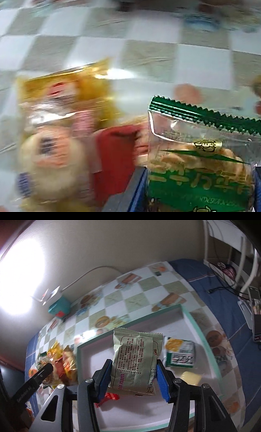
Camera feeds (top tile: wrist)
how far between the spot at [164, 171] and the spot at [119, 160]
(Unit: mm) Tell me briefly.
Somewhere around 95 mm.
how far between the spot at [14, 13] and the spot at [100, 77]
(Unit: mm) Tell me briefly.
Somewhere around 242 mm.
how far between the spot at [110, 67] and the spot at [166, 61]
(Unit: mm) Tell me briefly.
Somewhere around 66 mm.
